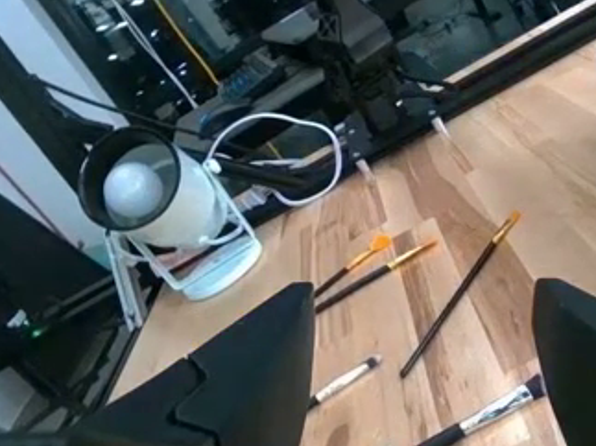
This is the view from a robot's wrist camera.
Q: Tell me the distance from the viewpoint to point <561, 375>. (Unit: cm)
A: 8.9 cm.
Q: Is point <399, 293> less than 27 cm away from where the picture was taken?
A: No.
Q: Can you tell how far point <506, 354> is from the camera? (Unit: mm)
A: 343 mm.
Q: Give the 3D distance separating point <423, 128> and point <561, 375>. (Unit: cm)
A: 66.8 cm.
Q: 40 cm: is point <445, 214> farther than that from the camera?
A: Yes.
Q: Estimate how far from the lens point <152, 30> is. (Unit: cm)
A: 375.7 cm.
